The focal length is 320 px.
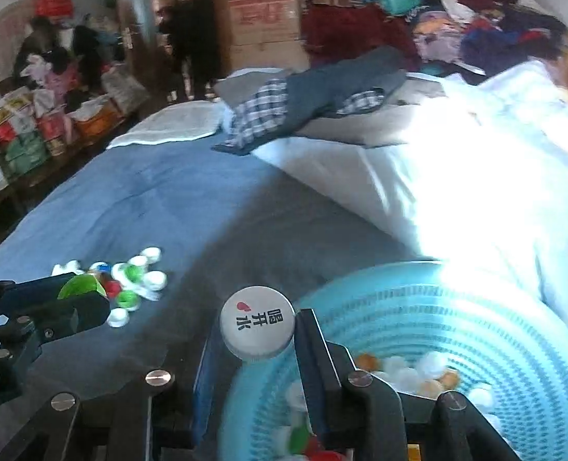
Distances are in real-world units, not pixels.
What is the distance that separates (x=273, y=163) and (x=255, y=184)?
10.8 cm

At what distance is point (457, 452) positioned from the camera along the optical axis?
48 mm

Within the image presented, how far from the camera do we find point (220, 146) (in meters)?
0.92

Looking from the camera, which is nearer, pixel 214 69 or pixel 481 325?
pixel 481 325

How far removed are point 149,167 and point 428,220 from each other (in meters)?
0.71

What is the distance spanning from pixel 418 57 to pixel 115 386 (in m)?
1.86

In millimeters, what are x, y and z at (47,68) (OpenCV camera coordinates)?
(-1264, -910, 1225)

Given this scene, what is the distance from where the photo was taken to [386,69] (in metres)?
0.96

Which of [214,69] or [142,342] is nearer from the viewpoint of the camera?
[142,342]

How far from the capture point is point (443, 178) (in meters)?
0.58

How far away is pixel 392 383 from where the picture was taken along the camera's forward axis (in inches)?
11.98

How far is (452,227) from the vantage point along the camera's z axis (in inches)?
19.64

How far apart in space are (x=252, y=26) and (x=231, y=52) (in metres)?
0.20

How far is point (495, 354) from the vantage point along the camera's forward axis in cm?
29.9

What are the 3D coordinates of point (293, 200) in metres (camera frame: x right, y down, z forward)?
(0.021, -0.063, 0.664)

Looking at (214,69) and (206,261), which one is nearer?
(206,261)

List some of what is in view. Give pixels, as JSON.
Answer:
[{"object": "light-blue plastic basket", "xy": [518, 343]}]

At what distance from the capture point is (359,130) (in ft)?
2.54
